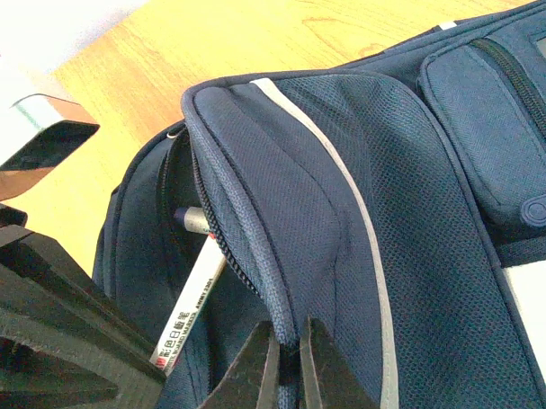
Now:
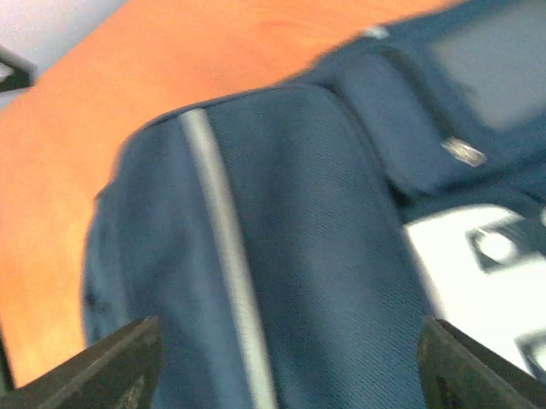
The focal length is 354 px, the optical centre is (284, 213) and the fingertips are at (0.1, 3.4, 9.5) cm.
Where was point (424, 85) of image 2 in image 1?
[529, 88]
